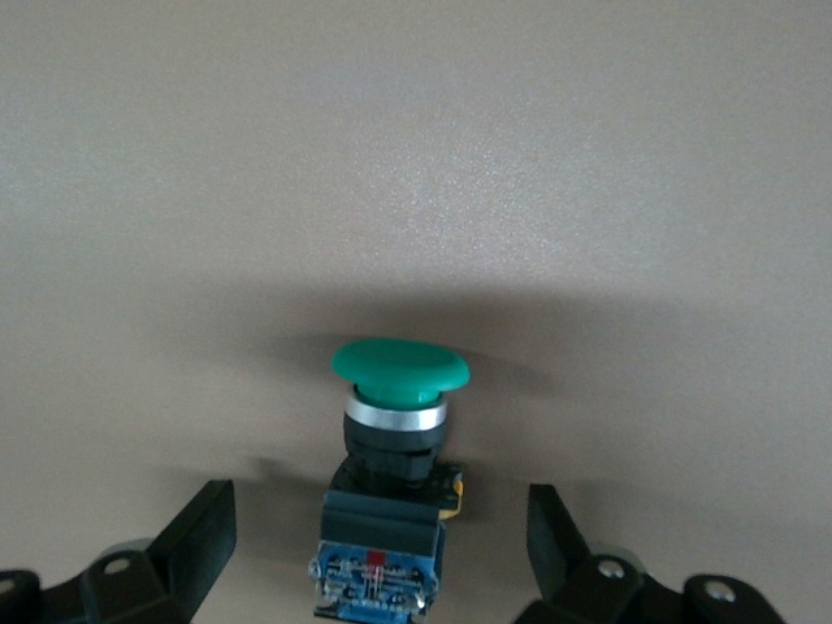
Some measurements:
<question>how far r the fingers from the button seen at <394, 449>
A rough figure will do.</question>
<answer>0.04 meters</answer>
